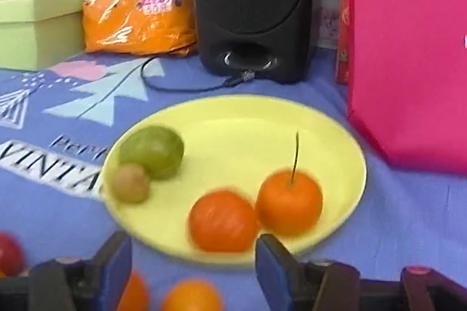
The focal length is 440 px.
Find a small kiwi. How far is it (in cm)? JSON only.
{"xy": [129, 183], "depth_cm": 29.3}
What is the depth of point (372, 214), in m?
0.270
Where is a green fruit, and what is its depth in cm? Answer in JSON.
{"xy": [154, 151], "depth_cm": 30.6}
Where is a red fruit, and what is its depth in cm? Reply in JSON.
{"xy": [0, 251], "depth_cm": 23.5}
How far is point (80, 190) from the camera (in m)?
0.324
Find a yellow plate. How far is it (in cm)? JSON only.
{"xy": [306, 133], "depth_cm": 35.1}
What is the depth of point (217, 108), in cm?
38.5
